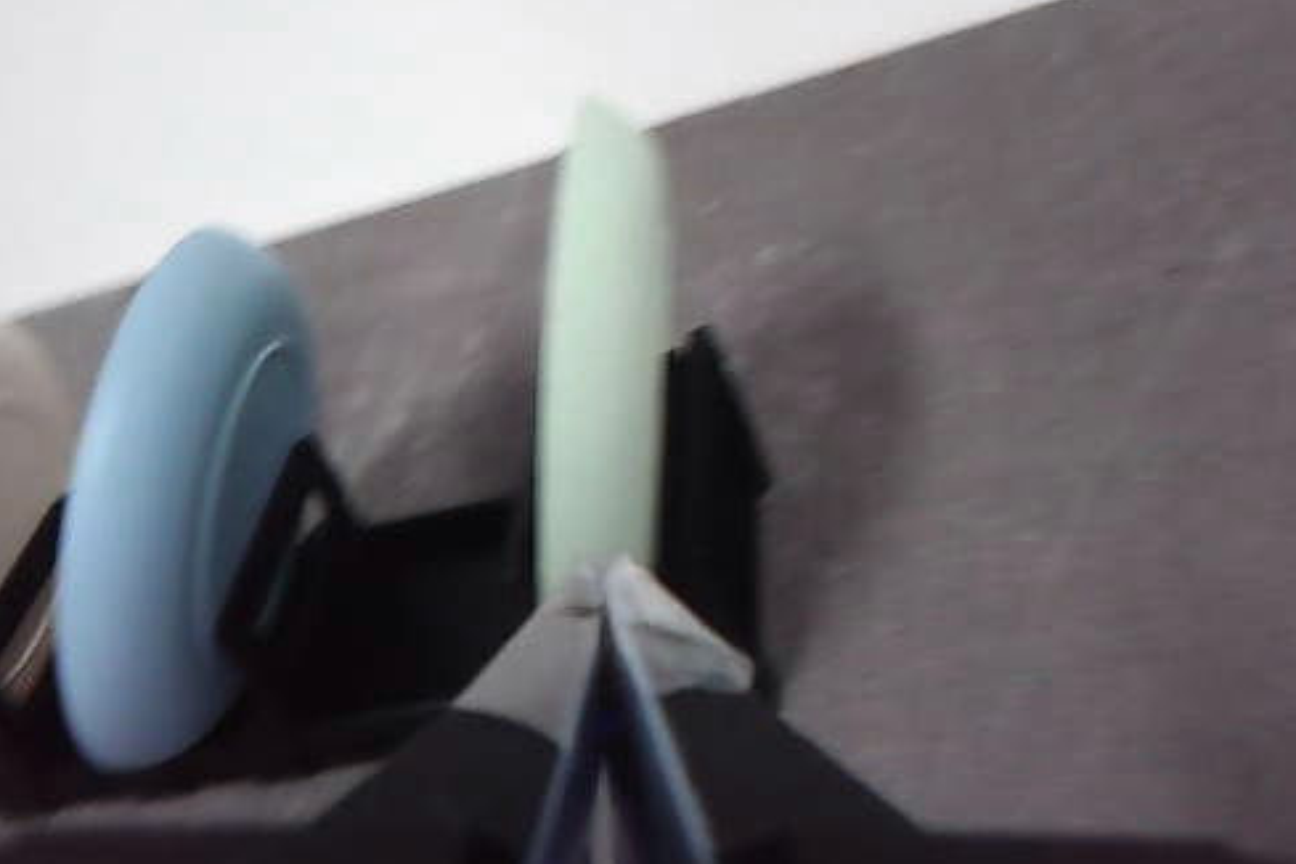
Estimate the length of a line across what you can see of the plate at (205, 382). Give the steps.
Actual span ≈ 18.0 cm
Edges: (100, 767), (250, 245)
Apparent span = √((250 − 100)² + (767 − 245)²) = 543 px
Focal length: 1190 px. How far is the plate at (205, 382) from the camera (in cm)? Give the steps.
Depth = focal length × actual span ÷ apparent span = 1190 × 18.0 ÷ 543 = 39.4 cm
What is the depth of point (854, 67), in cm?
73.2
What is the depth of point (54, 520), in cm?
50.7
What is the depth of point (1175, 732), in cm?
33.9
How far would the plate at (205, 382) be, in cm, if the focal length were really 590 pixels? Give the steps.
Depth = focal length × actual span ÷ apparent span = 590 × 18.0 ÷ 543 = 19.6 cm
